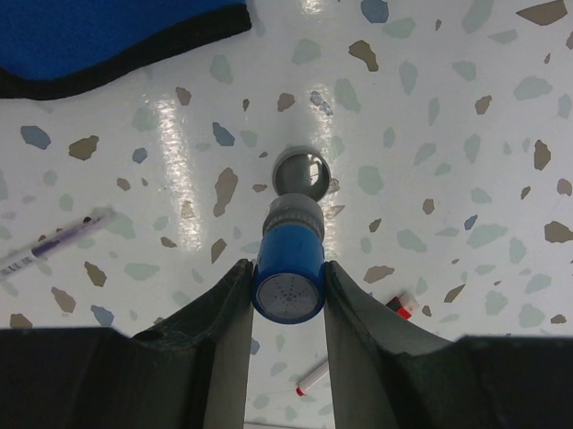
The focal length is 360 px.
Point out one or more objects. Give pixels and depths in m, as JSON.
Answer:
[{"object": "blue-capped stick", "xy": [290, 244], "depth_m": 0.139}]

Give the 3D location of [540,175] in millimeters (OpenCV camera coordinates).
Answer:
(159, -25, 223)

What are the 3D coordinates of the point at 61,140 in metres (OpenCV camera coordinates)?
(-0.127, -0.042, 0.205)

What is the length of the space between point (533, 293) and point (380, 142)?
163mm

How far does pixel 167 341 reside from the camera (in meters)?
0.034

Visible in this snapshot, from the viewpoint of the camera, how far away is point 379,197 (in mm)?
224

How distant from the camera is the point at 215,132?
0.206 m

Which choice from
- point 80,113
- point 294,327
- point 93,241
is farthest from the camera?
point 294,327

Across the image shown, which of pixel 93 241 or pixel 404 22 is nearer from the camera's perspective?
pixel 404 22

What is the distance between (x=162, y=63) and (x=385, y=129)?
0.419 ft

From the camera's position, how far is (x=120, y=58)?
18.3 cm

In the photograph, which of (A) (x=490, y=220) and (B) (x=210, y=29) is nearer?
(B) (x=210, y=29)

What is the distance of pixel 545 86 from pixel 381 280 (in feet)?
0.494

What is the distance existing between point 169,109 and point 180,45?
0.034 meters

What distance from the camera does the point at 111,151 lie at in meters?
0.208

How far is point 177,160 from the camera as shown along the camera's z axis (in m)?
0.211

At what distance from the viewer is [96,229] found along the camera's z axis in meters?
0.221

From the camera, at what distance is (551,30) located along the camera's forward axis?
194 millimetres
